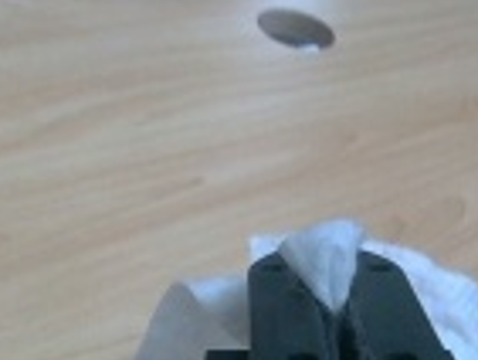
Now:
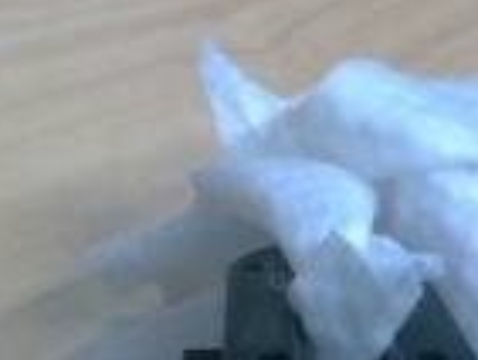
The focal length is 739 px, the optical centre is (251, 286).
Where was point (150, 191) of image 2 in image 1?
out of view
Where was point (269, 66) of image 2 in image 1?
hidden
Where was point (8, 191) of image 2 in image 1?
out of view
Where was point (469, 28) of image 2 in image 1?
out of view
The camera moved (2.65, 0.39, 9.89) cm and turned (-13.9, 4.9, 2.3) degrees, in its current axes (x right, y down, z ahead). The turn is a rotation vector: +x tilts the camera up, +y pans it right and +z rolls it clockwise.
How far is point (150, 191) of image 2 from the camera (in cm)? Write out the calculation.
Match in image 1: out of view, so can't triangulate
Depth by eye ≈ 16.3 cm
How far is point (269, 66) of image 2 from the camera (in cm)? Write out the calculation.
Match in image 1: hidden, so can't triangulate
Depth by eye ≈ 19.4 cm
